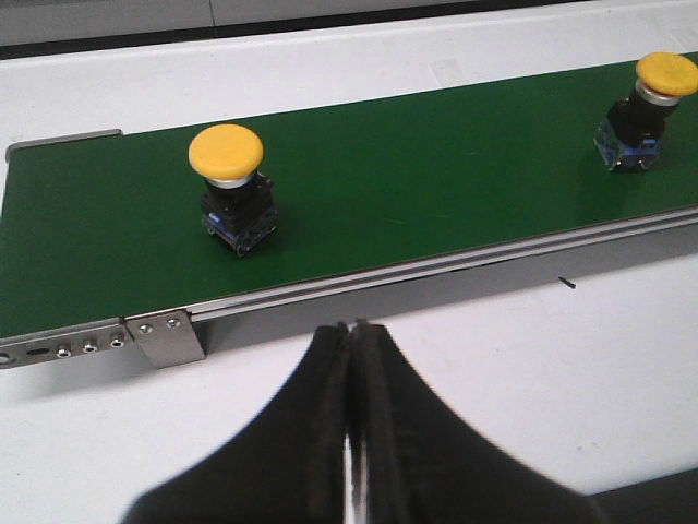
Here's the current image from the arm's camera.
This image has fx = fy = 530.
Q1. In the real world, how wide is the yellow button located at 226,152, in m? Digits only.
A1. 0.037

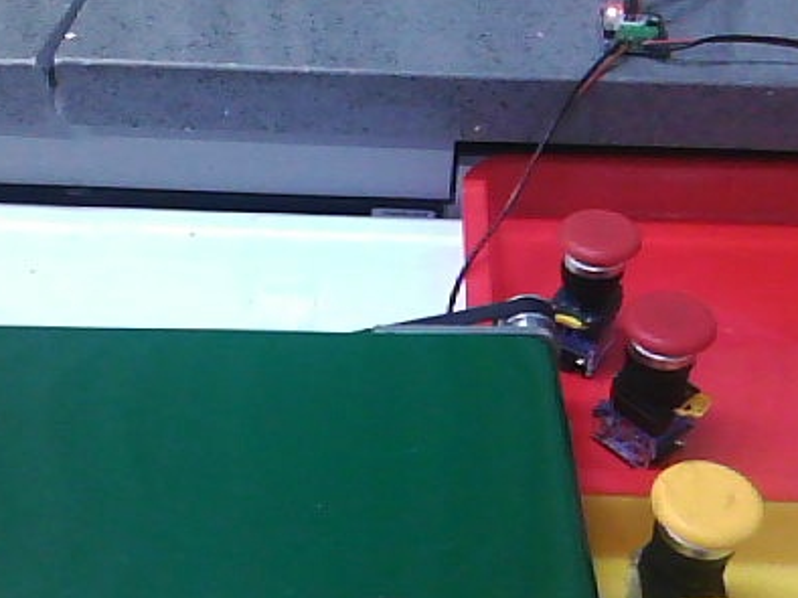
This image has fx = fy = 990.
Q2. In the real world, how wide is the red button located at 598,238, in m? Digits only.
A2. 0.035

